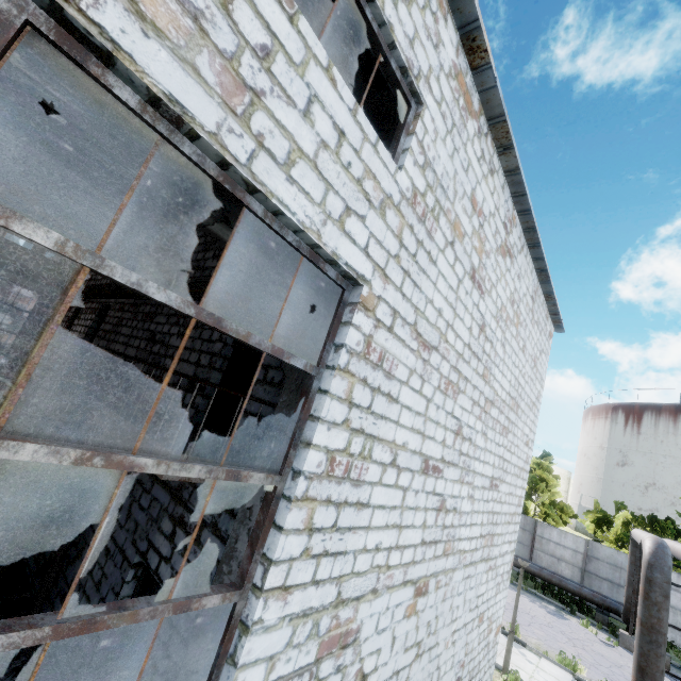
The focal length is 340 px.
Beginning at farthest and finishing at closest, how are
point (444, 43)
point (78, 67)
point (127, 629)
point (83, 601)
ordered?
point (83, 601), point (127, 629), point (444, 43), point (78, 67)

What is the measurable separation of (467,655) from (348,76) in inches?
466

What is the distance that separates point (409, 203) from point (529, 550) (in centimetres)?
2832

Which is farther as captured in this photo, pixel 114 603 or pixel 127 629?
pixel 127 629

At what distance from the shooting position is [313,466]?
3.26 m

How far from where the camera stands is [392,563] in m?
4.59

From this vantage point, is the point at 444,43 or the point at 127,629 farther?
the point at 127,629

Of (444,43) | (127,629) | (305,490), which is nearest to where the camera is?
(305,490)

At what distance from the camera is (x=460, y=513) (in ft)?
21.1

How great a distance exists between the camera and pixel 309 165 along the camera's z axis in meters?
2.90

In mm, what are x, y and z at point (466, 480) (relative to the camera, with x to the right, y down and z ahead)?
(2420, 2686, 6535)

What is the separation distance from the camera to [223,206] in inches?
126

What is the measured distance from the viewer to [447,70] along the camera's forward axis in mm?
4582

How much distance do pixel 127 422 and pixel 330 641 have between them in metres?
3.49

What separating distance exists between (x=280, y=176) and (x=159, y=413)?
16.8ft

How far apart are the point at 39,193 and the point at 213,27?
18394 millimetres

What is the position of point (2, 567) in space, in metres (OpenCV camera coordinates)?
(-6.25, 4.20, 6.30)

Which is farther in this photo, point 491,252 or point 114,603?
point 491,252

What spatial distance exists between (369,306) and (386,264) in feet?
1.88

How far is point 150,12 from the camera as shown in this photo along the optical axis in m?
1.92

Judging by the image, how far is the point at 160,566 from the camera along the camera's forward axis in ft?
16.4

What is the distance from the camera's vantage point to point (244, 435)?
502 centimetres

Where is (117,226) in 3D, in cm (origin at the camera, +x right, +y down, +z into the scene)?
(-969, -497, 1480)
